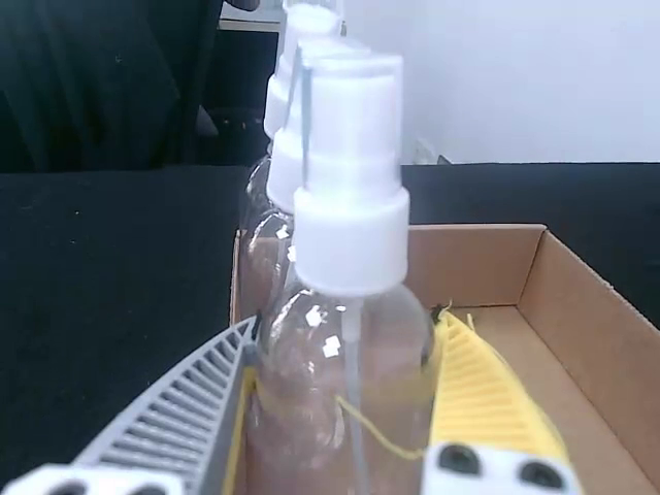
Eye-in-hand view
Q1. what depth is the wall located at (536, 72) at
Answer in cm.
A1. It's about 92.2 cm away.

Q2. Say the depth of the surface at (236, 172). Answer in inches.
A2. 15.8 in from the camera.

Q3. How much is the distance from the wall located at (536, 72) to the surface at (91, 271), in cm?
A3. I'd say 92.5 cm.

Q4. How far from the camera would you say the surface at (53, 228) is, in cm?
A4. Roughly 31.2 cm from the viewpoint.

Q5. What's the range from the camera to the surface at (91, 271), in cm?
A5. The camera is 27.7 cm from the surface at (91, 271).

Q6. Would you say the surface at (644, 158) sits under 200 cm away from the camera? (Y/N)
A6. Y

